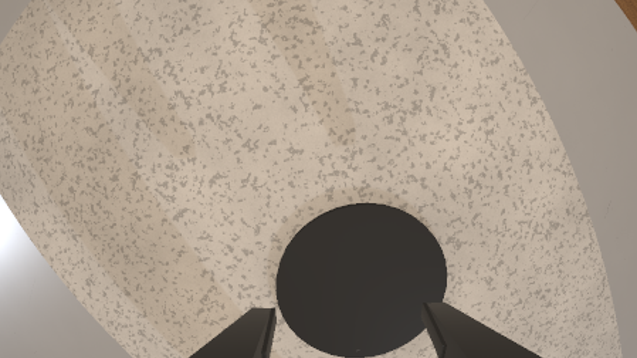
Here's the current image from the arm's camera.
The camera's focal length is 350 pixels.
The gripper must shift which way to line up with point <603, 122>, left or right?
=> right
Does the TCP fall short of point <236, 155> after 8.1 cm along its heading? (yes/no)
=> No
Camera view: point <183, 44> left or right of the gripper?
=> left
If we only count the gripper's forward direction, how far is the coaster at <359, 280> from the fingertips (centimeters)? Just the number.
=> 3.0
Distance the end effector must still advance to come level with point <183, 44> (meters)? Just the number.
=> 0.035
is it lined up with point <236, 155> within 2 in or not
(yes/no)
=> No
